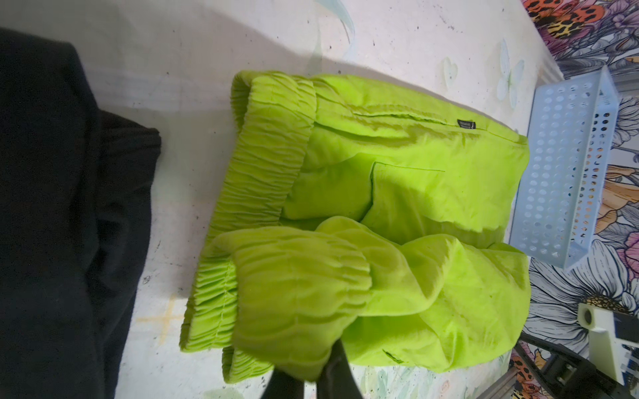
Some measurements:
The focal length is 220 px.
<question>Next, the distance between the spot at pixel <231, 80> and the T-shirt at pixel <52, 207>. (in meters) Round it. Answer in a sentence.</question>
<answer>My estimate is 0.11 m.</answer>
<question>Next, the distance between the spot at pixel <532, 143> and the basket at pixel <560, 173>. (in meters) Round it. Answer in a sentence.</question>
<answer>My estimate is 0.07 m.</answer>
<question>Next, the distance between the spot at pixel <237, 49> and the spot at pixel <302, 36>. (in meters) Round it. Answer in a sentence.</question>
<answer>My estimate is 0.05 m.</answer>
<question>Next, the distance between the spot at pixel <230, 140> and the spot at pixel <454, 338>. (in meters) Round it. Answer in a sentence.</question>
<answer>My estimate is 0.27 m.</answer>
